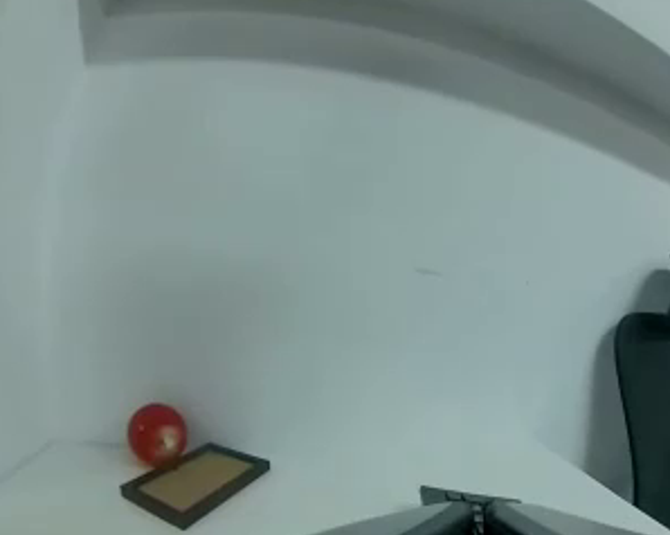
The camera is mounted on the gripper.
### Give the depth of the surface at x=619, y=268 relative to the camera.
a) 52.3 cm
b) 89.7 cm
a

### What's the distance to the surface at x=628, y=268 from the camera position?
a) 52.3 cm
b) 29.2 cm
a

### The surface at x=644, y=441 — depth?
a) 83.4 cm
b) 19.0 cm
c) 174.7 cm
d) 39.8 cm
d

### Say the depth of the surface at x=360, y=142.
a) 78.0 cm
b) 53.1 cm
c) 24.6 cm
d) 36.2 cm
b

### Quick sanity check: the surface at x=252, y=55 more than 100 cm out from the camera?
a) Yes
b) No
b

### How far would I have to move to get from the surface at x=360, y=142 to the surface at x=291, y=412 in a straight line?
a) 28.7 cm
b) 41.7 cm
b

